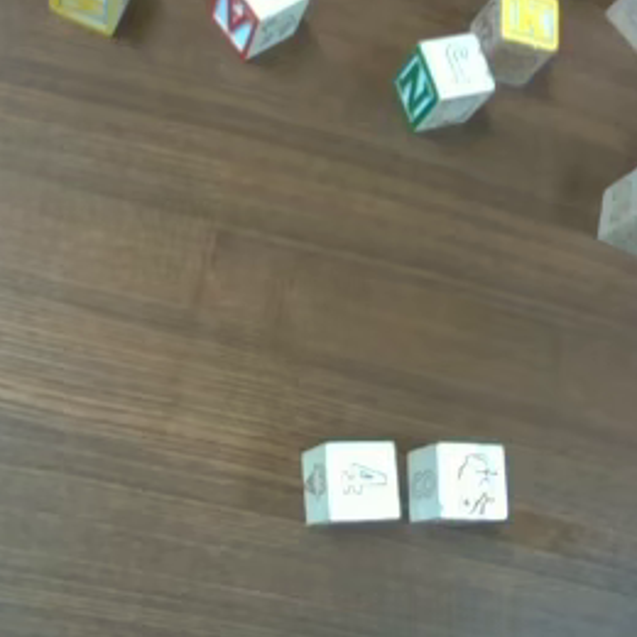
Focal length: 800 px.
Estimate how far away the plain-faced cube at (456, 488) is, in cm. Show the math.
True size ~ 3.0 cm
Endpoints: (456, 444), (456, 520)
Apparent size = 520 - 444 = 76 px
Depth = focal length * true size / apparent size = 800 * 3.0 / 76 = 31.6 cm
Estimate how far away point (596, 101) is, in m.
0.41
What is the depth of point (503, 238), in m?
0.38
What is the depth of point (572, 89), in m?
0.41
